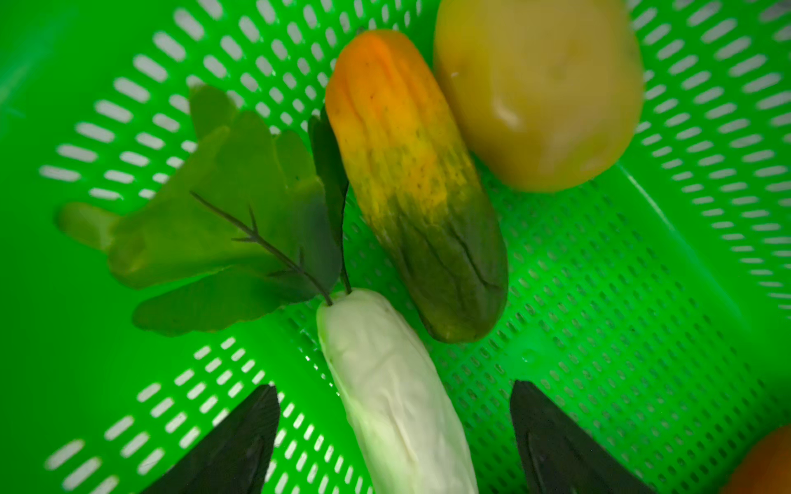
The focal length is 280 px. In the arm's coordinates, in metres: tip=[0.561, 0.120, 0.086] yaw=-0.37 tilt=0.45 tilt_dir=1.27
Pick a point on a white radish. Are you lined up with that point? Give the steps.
White radish: pixel (394, 397)
Where the gripper would land: (389, 372)
Offset right in the image ~ 0.001 m
Offset up in the image ~ -0.008 m
Image right, in the arm's axes = (cos(yaw), sin(yaw)) = (cos(-0.37), sin(-0.37)) = (0.932, -0.362)
Image up, in the arm's axes = (-sin(yaw), cos(yaw)) = (0.362, 0.932)
Move = offset right * image right + offset up * image up = 0.001 * (0.932, -0.362) + (-0.008) * (0.362, 0.932) = (-0.002, -0.008) m
New position = tip + move = (0.561, 0.120) + (-0.002, -0.008) = (0.559, 0.112) m
Distance to move = sqrt((-0.002)**2 + (-0.008)**2) = 0.008 m
Lined up (within 0.02 m)? 0.008 < 0.02, so yes
